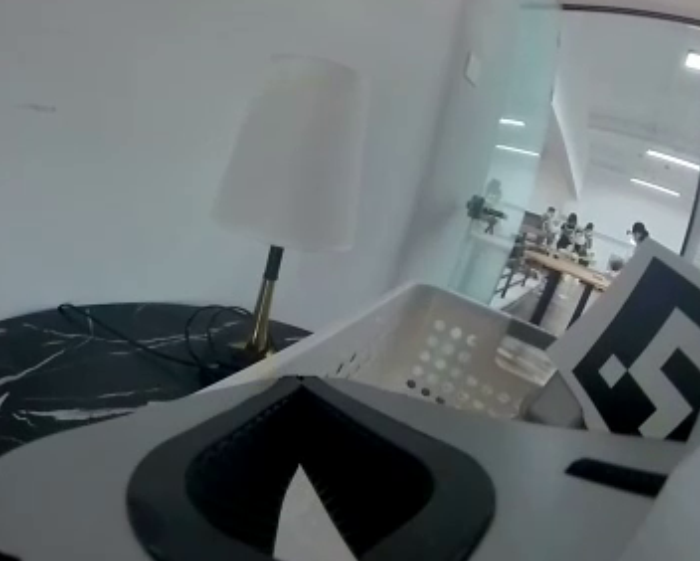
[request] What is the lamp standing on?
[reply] The lamp is standing on a dark table with white marble-like veins.
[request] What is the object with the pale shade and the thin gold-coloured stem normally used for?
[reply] It is normally used to light up a room or a tabletop.
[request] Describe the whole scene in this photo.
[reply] A lamp with a pale shade stands against a plain wall, with a light-coloured basket with holes in its sides nearby and a black-and-white patterned marker at the right. Part of a dark gripper or its mount fills the bottom of the view. In the background, past a glass panel, there is a bright room with a wooden-topped table and ceiling lights.
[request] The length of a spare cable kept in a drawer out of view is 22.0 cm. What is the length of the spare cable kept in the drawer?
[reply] The spare cable is 22.0 cm long.
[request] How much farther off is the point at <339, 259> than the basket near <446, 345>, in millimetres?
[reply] 499 mm
